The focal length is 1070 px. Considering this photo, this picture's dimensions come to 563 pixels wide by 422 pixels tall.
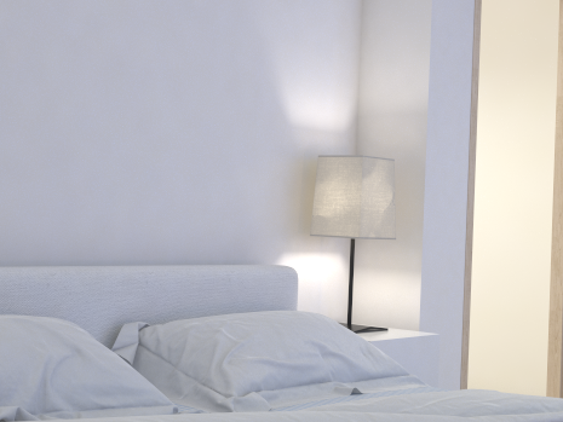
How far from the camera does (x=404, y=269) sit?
3.77m

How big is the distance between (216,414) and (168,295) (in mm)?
881

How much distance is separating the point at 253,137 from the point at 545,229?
2.69m

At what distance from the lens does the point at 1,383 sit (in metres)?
2.16

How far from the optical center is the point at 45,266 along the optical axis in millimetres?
2743

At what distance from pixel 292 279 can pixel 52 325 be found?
1142mm

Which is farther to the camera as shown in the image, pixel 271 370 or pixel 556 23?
pixel 556 23

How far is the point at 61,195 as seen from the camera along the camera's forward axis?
2.90 meters

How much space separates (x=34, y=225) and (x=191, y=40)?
2.61ft

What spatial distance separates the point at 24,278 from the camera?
2.61 metres

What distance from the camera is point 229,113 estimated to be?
3394 millimetres

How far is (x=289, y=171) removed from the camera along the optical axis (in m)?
3.63

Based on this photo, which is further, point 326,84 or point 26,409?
point 326,84

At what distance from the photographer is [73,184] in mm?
2926

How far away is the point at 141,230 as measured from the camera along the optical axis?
3.12 m

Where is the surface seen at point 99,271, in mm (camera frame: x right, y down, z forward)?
(-474, 157, 2806)

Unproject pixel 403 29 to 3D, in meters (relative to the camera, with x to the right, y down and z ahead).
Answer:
(0.44, -0.65, 3.80)

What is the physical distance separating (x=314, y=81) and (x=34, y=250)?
1293 mm

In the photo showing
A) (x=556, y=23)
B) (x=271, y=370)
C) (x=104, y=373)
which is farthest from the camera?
(x=556, y=23)

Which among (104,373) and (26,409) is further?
(104,373)

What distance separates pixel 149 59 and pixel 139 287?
69cm

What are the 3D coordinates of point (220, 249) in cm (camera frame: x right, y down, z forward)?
(-19, 12, 339)

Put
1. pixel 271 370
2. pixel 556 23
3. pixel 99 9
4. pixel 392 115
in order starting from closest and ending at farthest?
pixel 271 370, pixel 99 9, pixel 392 115, pixel 556 23
